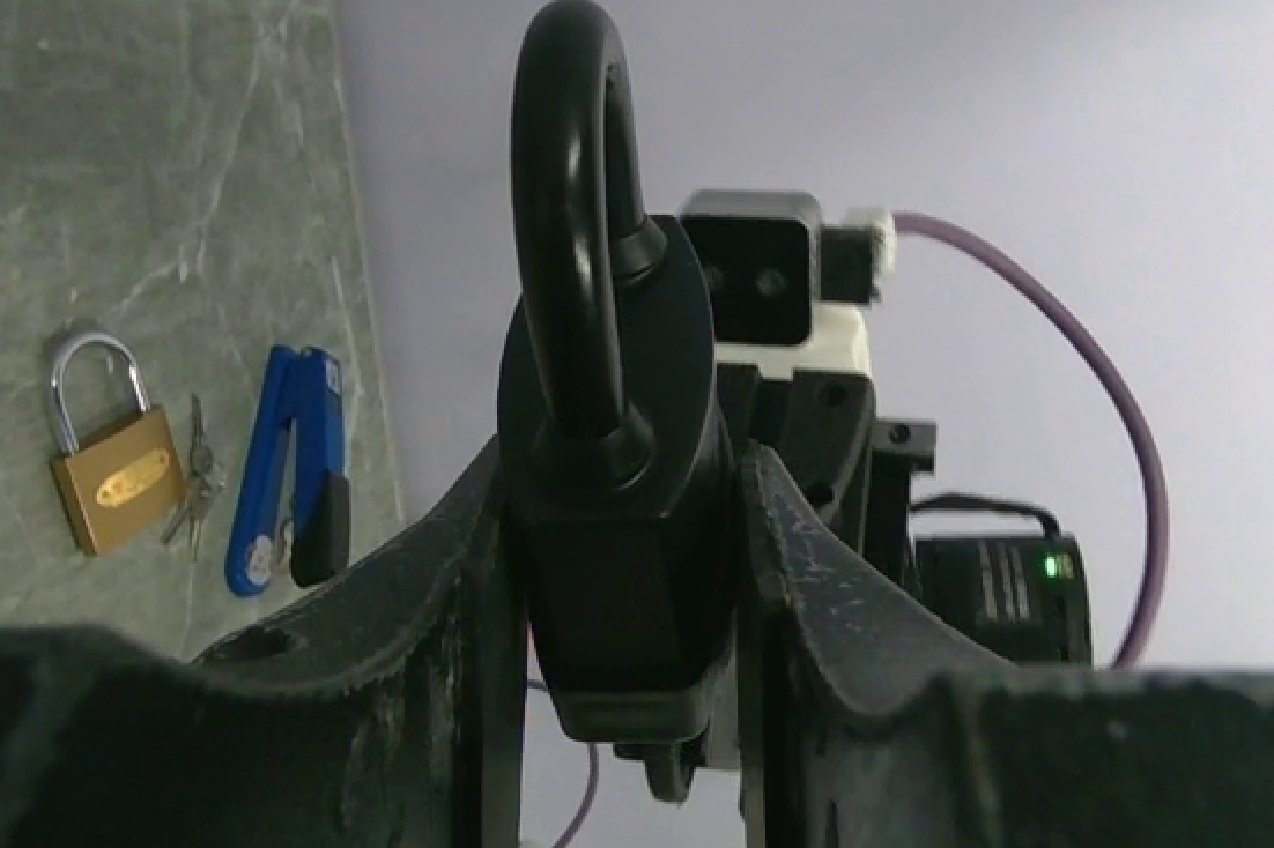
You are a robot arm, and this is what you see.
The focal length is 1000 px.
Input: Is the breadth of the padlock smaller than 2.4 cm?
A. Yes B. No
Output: B.
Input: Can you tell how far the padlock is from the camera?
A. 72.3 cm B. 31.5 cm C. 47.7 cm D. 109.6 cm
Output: C.
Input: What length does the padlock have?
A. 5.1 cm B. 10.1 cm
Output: B.
